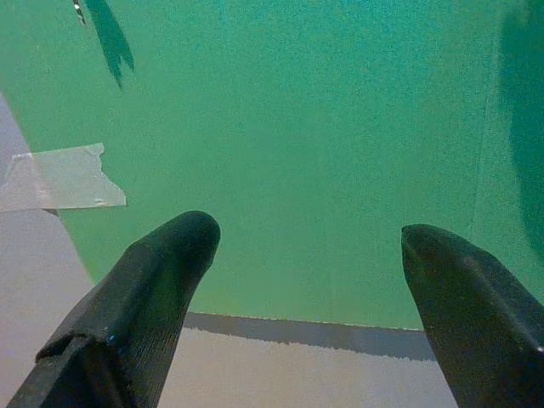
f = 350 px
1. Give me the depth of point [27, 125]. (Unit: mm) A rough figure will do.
about 234 mm
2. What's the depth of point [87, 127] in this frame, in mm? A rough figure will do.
about 223 mm
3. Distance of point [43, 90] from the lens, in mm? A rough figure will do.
about 217 mm
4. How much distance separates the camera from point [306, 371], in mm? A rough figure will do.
about 294 mm
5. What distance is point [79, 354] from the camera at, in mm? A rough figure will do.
about 55 mm
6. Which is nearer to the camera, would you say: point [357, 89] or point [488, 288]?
point [488, 288]
